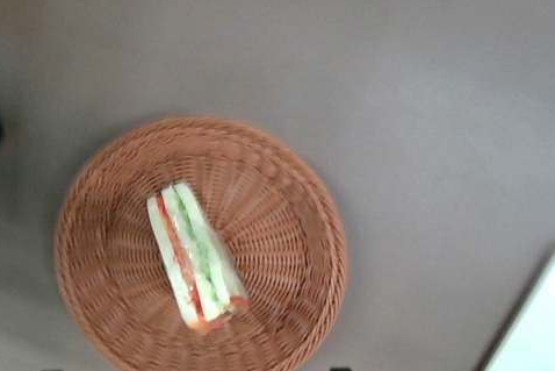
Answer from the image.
Operator: What's smaller in real life, the sandwich or the basket at [113, 326]?
A) the basket
B) the sandwich
Robot: B)
Operator: Considering only the image's vertical axis, to reach the basket at [113, 326], which way does the sandwich need to move?
A) down
B) up
Robot: A)
